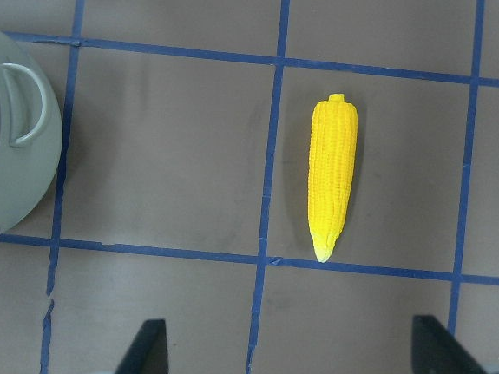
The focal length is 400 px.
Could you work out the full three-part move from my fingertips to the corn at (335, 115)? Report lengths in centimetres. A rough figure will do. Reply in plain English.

The end effector reaches the corn with its fingertips after moving 7 cm to the right, 10 cm up and 29 cm forward.

